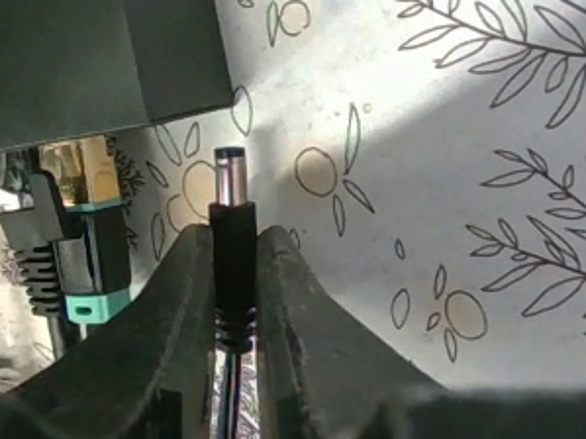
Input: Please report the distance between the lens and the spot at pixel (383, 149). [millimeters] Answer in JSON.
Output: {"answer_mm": 140}
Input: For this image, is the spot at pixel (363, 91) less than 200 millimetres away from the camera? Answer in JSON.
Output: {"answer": true}
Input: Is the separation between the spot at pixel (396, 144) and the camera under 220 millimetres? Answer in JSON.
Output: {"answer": true}
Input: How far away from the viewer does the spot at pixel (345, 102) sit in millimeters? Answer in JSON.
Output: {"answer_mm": 141}
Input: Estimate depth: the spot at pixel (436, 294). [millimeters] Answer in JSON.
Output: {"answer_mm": 142}
